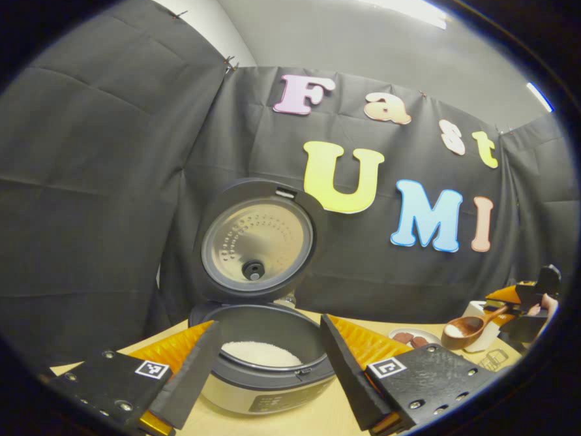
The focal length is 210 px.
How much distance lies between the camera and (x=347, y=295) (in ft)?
2.753

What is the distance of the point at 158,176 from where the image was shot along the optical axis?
735mm

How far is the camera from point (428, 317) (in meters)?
0.763

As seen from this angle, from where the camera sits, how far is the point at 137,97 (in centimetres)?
51.5

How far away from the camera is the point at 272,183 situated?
1.116ft

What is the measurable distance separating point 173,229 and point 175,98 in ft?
2.378

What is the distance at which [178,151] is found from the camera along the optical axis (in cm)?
83.2

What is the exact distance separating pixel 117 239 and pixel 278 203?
0.645 metres

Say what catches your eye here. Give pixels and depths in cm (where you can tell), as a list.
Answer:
- plain grey wall (374, 39)
- black cloth wall (100, 196): 47.8 cm

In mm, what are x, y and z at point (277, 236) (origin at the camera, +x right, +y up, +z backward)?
(-26, -43, -417)

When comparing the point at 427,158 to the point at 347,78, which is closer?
the point at 427,158

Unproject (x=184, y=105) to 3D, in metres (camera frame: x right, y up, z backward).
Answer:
(-0.507, 0.636, -0.785)

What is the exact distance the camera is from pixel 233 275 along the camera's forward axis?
0.398 metres

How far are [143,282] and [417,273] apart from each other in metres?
1.201

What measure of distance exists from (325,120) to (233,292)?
3.163 feet

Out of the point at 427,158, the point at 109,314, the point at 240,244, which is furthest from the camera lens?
the point at 427,158

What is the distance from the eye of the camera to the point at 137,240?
2.142 ft

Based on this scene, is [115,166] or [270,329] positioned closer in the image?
[270,329]
